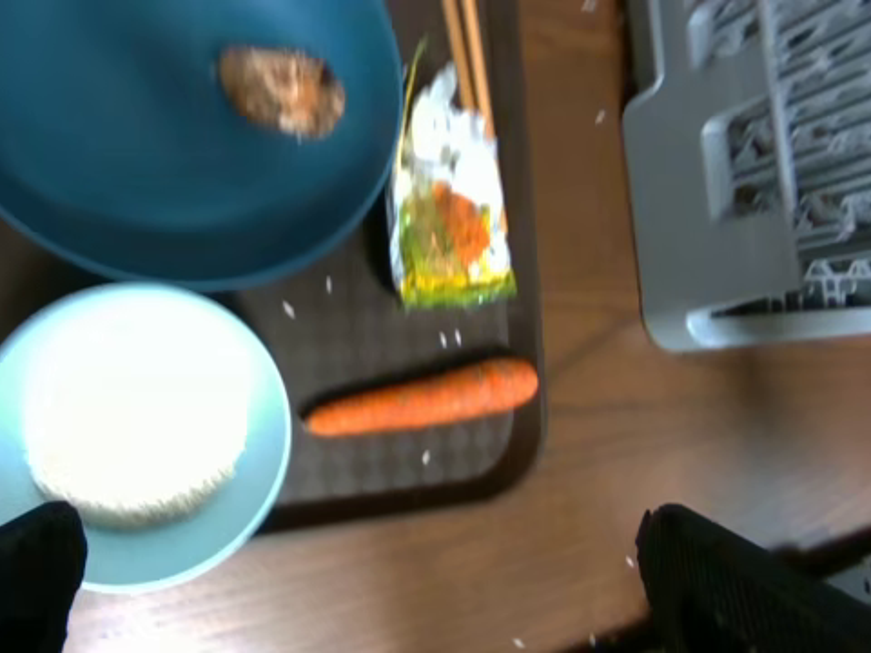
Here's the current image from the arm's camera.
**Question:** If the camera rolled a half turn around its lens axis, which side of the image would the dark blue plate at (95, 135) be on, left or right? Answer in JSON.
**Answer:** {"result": "right"}

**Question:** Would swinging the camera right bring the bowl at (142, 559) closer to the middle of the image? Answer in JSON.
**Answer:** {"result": "no"}

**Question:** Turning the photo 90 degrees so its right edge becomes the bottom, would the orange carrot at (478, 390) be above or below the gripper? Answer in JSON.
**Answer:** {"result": "below"}

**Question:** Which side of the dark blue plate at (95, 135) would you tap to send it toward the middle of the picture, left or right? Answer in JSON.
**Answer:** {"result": "left"}

